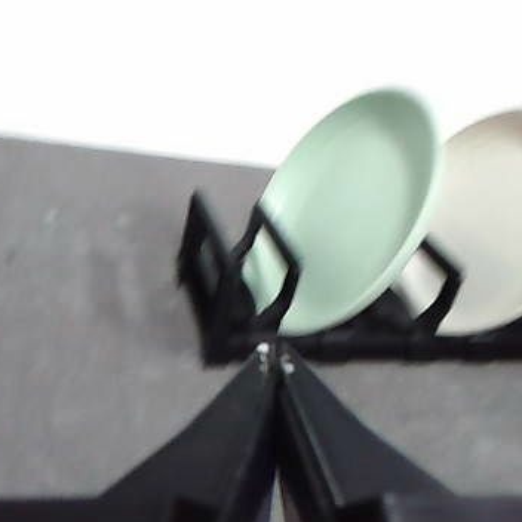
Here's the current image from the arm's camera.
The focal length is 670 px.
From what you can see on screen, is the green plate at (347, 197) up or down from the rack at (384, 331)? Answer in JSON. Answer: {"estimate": "up"}
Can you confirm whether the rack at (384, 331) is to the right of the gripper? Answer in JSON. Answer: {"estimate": true}
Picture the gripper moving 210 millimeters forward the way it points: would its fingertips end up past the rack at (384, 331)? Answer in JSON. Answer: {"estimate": false}
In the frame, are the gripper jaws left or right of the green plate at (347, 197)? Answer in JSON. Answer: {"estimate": "left"}
